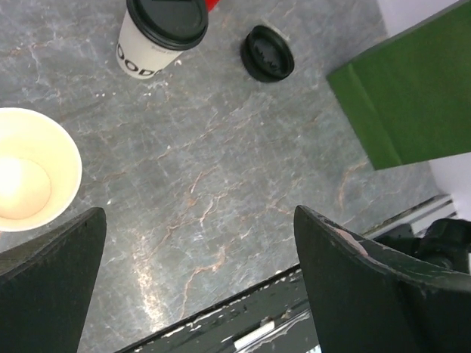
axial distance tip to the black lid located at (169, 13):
252 millimeters
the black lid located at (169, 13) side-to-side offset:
29 millimeters to the left
